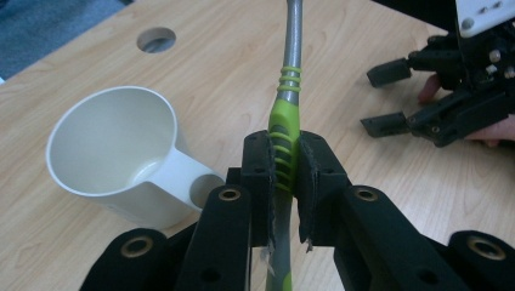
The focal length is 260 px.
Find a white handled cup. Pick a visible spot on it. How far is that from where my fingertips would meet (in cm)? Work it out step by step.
Where the fingertips would meet: at (281, 160), depth ~ 11.2 cm
White handled cup: at (117, 161), depth ~ 20.9 cm
Ahead = object depth - fingertip depth = 20.9 - 11.2 = 9.7 cm
Right of the fingertips ~ -12.2 cm
Down from the fingertips ~ 0.7 cm
Total distance = sqrt(ahead**2 + right**2 + down**2) = sqrt(9.7**2 + (-12.2)**2 + 0.7**2) = 15.6 cm
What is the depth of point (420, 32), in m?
0.353
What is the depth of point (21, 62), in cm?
114.1
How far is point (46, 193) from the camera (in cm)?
23.3
